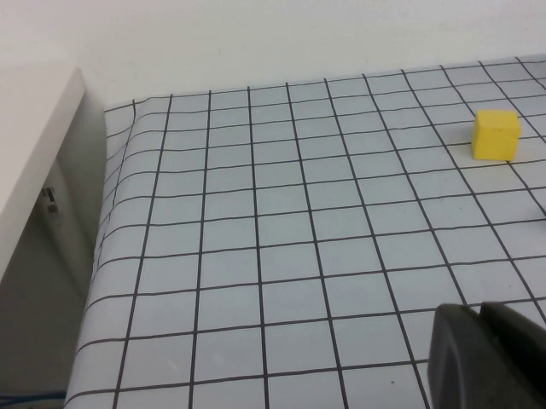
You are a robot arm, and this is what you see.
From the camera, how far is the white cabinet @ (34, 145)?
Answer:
Approximately 0.502 m
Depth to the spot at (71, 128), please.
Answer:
Approximately 0.697 m
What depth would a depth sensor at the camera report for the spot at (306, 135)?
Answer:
Approximately 0.579 m
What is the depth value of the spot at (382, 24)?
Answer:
Approximately 0.643 m
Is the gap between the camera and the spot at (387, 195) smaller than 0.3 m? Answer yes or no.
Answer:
No
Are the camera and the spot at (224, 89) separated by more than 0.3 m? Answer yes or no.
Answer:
Yes
